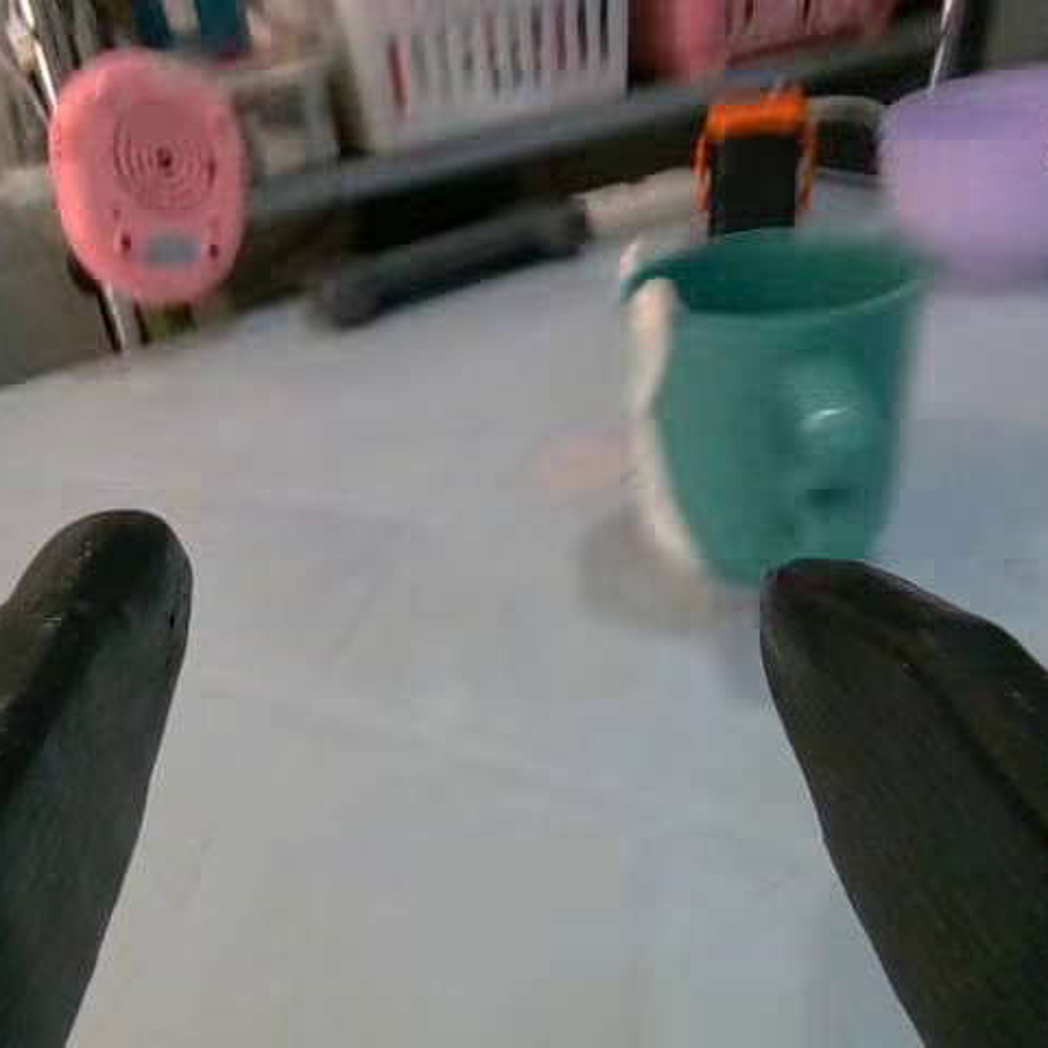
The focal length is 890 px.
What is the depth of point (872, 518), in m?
0.256
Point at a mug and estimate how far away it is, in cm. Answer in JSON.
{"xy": [767, 370], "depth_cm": 22.0}
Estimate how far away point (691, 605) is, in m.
0.256
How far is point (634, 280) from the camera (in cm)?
26.1
